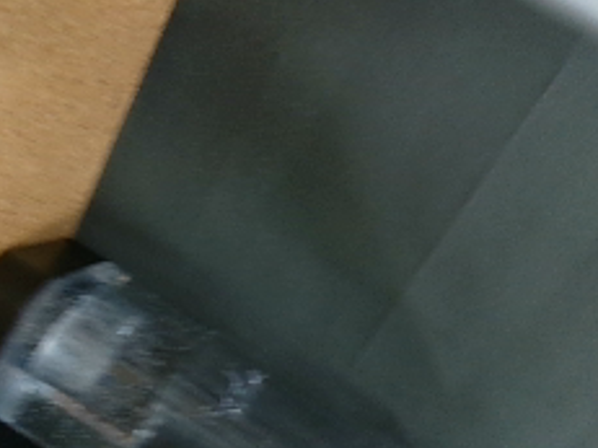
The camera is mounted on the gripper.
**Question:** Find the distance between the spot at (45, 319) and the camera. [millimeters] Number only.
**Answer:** 415

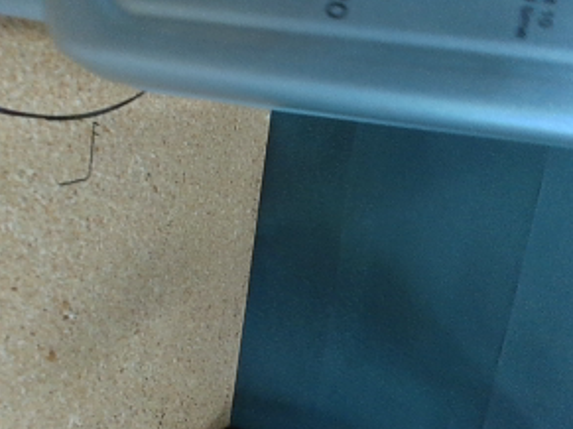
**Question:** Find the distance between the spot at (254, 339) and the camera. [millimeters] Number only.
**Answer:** 487

